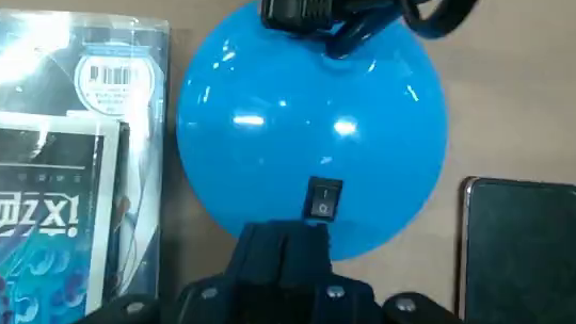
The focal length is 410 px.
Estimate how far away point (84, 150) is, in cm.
18.1
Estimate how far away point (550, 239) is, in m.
0.230
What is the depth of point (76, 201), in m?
0.179
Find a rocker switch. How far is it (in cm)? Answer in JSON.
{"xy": [324, 197], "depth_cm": 17.8}
